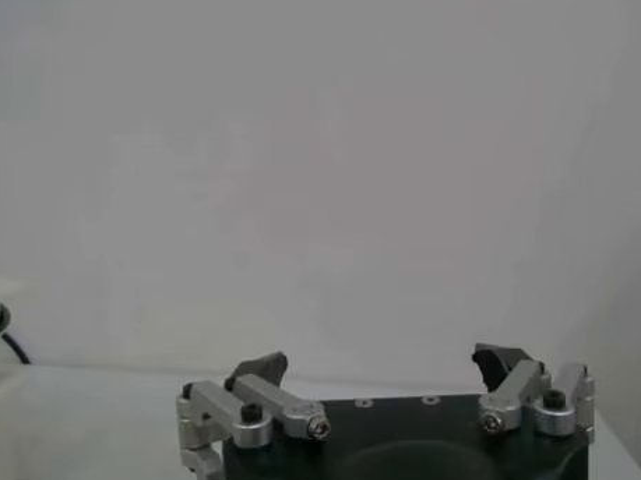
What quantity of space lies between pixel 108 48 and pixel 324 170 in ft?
0.93

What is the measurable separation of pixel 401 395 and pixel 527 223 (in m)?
0.25

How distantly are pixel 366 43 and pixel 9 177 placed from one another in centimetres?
46.7

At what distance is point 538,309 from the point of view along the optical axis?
514 millimetres

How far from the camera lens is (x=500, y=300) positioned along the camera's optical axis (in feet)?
1.71

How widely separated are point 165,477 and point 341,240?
0.29 metres

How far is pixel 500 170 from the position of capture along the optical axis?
0.49 metres

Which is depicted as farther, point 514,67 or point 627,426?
point 627,426

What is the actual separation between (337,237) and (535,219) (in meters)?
0.22

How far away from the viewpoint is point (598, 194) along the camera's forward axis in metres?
0.48

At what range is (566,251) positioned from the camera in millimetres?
495

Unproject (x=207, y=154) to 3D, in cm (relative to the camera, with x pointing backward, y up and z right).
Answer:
(-54.8, 9.9, -13.0)

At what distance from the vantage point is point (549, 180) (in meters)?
0.48

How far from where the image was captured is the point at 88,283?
609 millimetres

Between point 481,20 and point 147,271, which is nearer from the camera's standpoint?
point 481,20

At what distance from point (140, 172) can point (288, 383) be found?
0.31 metres

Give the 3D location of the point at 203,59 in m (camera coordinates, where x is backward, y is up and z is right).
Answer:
(-0.526, 0.201, -0.129)

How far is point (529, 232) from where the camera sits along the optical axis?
498 millimetres

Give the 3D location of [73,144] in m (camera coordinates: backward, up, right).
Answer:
(-0.575, 0.114, -0.294)

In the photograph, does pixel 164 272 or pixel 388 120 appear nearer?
pixel 388 120

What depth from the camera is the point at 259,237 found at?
55.8cm
